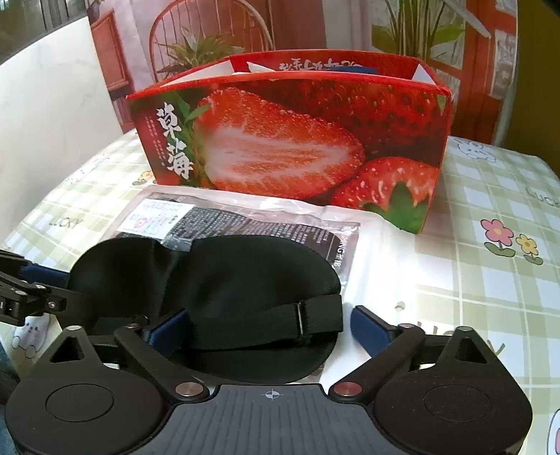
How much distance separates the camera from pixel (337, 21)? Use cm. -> Depth: 41.4 centimetres.
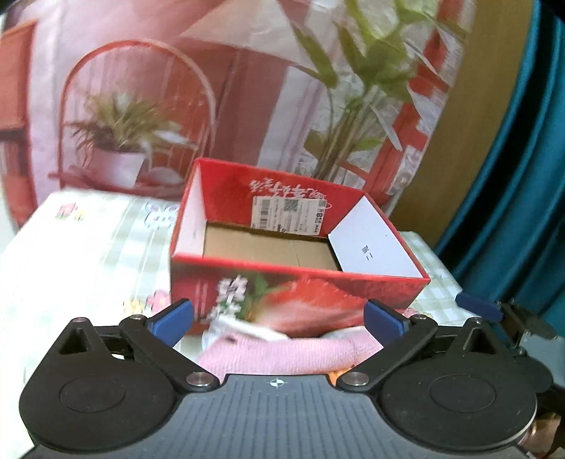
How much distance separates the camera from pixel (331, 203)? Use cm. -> Depth: 45.8 centimetres.
